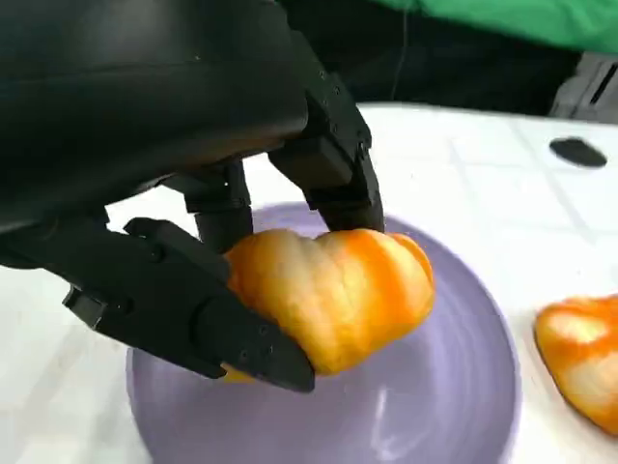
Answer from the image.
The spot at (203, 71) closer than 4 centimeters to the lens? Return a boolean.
False
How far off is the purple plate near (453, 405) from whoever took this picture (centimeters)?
Around 19.5 centimeters.
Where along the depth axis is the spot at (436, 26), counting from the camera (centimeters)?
It's about 55.1 centimeters away.
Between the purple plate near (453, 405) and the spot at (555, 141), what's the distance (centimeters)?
Somewhere around 35.8 centimeters.
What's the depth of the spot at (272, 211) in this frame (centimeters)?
About 25.9 centimeters.
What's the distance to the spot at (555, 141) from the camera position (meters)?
0.422 meters from the camera.
